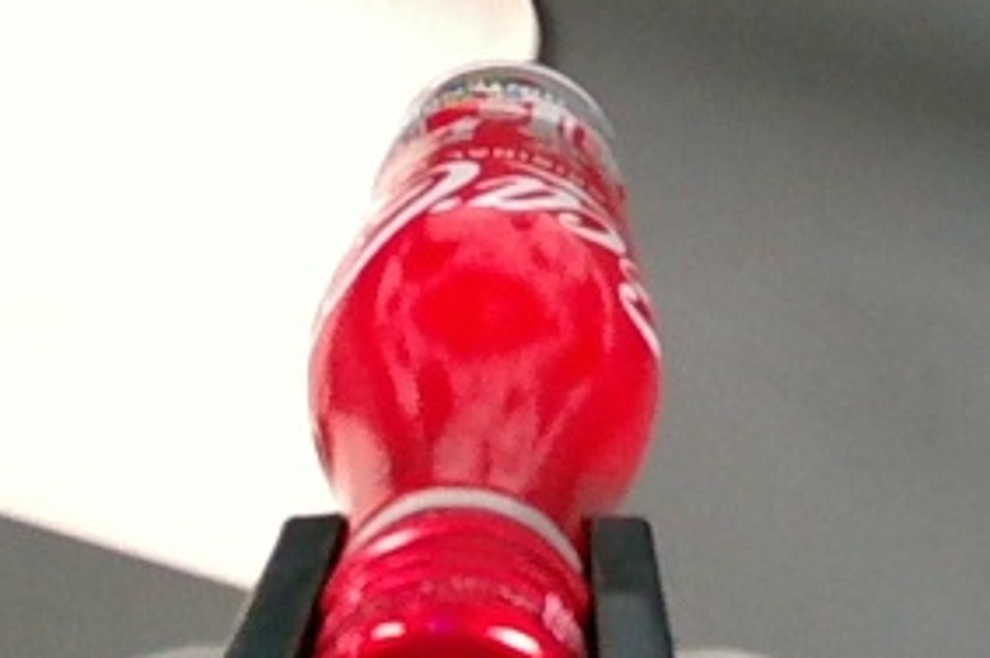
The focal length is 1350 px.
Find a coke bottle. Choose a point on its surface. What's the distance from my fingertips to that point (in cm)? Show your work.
Where the fingertips would meet: at (449, 595), depth ≈ 15.5 cm
Coke bottle: at (484, 372), depth ≈ 16.0 cm
Forward = object depth - fingertip depth = 16.0 - 15.5 = 0.5 cm
Right of the fingertips ≈ 0.4 cm
Down from the fingertips ≈ -2.5 cm
Distance = √(forward² + right² + down²) = √(0.5² + 0.4² + (-2.5)²) = 2.6 cm
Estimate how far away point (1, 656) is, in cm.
54.0
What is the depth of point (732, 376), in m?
0.53
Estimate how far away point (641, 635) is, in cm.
12.1
